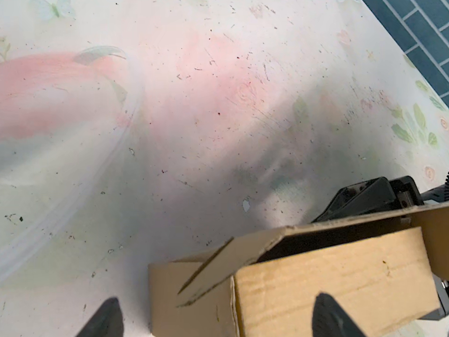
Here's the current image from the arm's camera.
Measured along the approach axis, the fingertips are short of the box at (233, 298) by 3.6 centimetres.
The sideways correction needed to align the end effector with the box is 0.9 centimetres to the right.
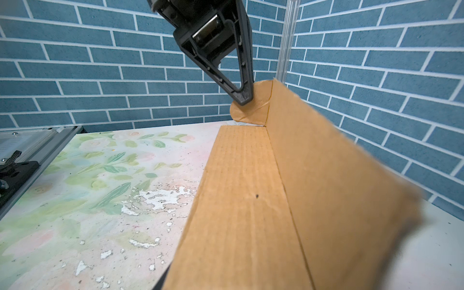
The sideways correction needed to align the end effector with the cardboard at (284, 244) is 2.0 centimetres to the right.
